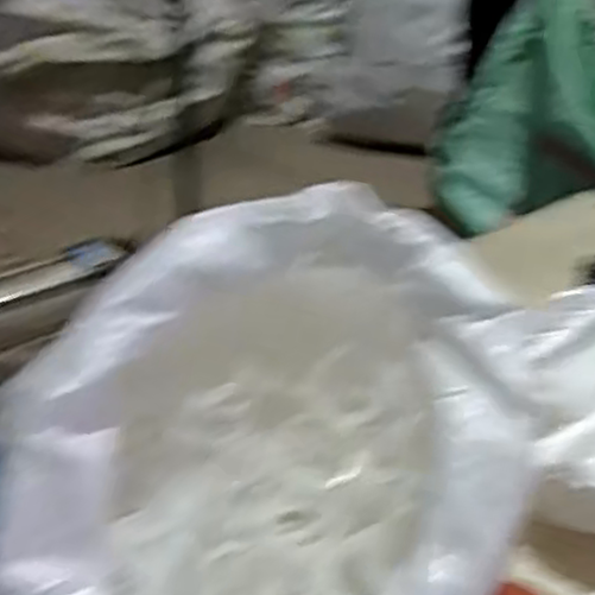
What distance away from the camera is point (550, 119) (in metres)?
1.472

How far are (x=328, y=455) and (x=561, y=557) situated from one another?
22.5 cm

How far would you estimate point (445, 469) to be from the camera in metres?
0.553

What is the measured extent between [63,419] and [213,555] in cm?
15.7

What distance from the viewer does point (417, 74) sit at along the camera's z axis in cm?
281.2

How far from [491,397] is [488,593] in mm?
127

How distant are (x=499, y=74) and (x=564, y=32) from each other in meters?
0.153

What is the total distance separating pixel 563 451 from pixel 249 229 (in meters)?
0.298

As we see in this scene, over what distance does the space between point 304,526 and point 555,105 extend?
41.59 inches

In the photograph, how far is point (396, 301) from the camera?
25.87 inches

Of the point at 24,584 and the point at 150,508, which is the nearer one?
the point at 24,584

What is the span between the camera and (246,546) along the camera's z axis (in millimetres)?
627

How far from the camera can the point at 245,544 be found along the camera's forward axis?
0.627m

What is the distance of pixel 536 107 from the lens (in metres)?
1.496

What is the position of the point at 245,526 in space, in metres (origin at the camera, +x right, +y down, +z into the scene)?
(-0.038, 0.172, 0.647)

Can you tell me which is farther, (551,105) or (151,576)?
(551,105)

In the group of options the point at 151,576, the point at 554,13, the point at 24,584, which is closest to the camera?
the point at 24,584

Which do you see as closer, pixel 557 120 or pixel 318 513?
pixel 318 513

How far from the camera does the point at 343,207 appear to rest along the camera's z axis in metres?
0.622

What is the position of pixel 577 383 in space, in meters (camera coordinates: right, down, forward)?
(0.246, 0.075, 0.733)

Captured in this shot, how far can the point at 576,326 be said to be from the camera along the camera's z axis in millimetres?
879

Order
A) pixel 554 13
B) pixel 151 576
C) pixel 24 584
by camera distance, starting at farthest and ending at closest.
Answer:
1. pixel 554 13
2. pixel 151 576
3. pixel 24 584

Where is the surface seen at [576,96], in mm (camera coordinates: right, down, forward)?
(474, -340, 1439)
